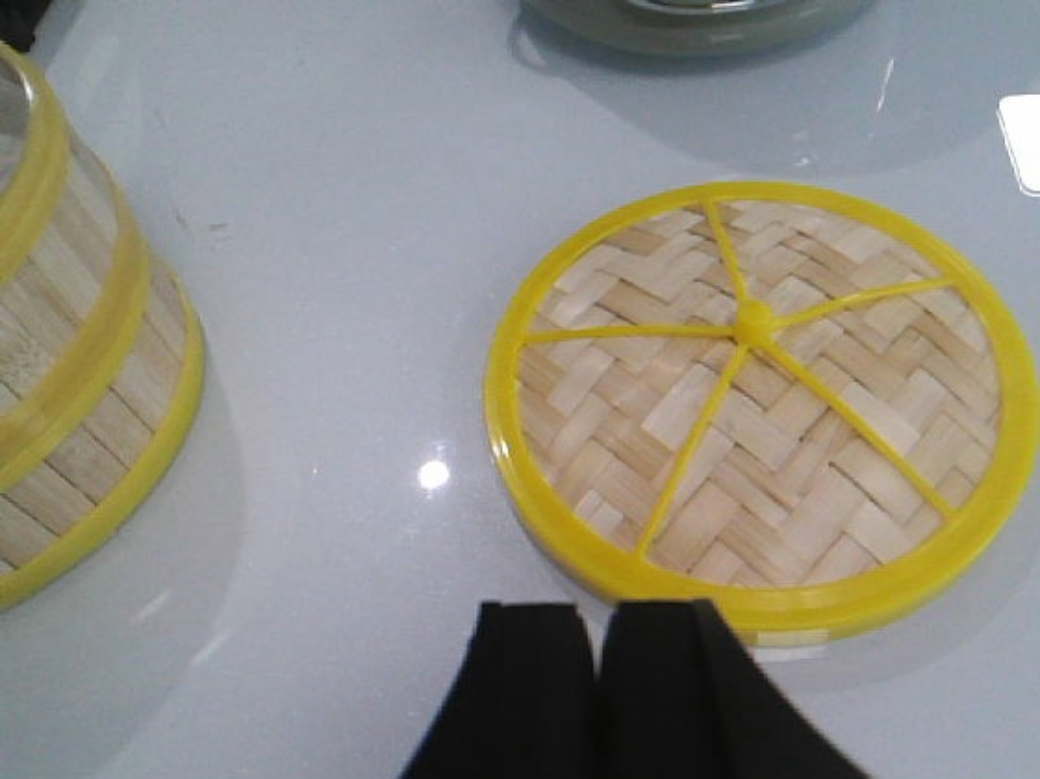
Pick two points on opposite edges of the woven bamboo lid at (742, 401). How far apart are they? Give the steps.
True size ≈ 21.2 cm
Opposite edges: (502, 330), (1024, 485)
Apparent size = √((1024 - 502)² + (485 - 330)²) = 545 px
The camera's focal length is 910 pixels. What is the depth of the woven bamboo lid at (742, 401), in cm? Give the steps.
Depth = focal length · true size / apparent size = 910 · 21.2 / 545 = 35.4 cm
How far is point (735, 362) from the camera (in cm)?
34.4
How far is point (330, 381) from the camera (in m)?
0.408
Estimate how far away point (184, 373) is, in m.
0.393
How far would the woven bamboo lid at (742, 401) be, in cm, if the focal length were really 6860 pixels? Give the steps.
Depth = focal length · true size / apparent size = 6860 · 21.2 / 545 = 266.8 cm
